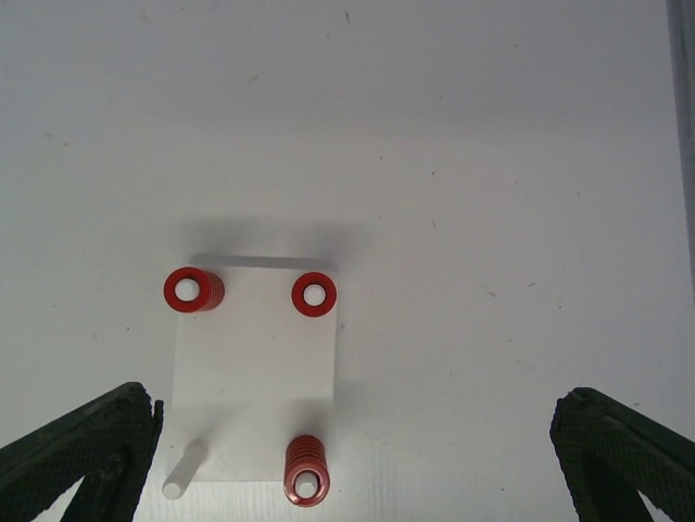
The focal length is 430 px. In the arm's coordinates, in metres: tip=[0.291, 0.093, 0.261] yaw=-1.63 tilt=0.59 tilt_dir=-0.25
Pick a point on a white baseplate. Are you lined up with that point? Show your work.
White baseplate: at (254, 359)
Going straight down, the gripper lands at: (312, 340)
Error right in the picture: about -0.044 m
Error up in the picture: about -0.014 m
Picture right, in the arm's axes = (cos(yaw), sin(yaw)) = (cos(-1.63), sin(-1.63)) = (-0.059, -0.998)
Picture up, in the arm's axes = (-sin(yaw), cos(yaw)) = (0.998, -0.059)
Move = error right * picture right + error up * picture up = -0.044 * (-0.059, -0.998) + (-0.014) * (0.998, -0.059) = (-0.011, 0.045) m
New position = tip + move = (0.291, 0.093) + (-0.011, 0.045) = (0.280, 0.138) m
Length of the move = sqrt((-0.011)^2 + 0.045^2) = 0.046 m
Lined up (within 0.02 m)? 0.046 >= 0.02, so no
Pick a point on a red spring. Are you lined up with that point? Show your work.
Red spring: at (305, 457)
Going straight down, the gripper lands at: (312, 340)
Error right in the picture: about -0.007 m
Error up in the picture: about -0.074 m
Picture right, in the arm's axes = (cos(yaw), sin(yaw)) = (cos(-1.63), sin(-1.63)) = (-0.059, -0.998)
Picture up, in the arm's axes = (-sin(yaw), cos(yaw)) = (0.998, -0.059)
Move = error right * picture right + error up * picture up = -0.007 * (-0.059, -0.998) + (-0.074) * (0.998, -0.059) = (-0.073, 0.011) m
New position = tip + move = (0.291, 0.093) + (-0.073, 0.011) = (0.218, 0.104) m
Length of the move = sqrt((-0.073)^2 + 0.011^2) = 0.074 m
Lined up (within 0.02 m)? 0.074 >= 0.02, so no
